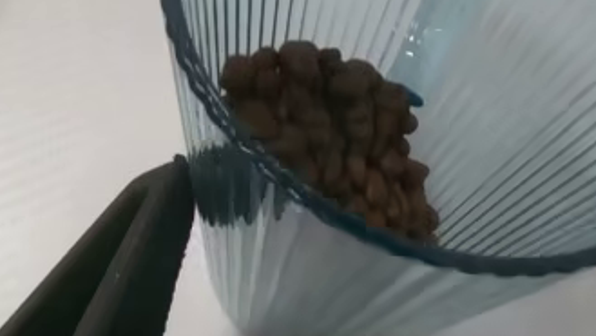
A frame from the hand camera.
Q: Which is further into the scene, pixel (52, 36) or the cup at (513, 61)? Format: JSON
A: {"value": "pixel (52, 36)"}
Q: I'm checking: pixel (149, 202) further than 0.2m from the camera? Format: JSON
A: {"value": false}
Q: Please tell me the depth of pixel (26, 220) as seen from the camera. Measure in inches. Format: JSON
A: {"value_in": 7}
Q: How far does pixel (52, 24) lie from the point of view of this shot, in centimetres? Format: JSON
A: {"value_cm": 20}
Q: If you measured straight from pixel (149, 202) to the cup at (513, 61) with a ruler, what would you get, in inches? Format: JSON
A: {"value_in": 3}
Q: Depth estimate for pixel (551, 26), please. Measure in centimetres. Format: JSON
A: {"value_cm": 12}
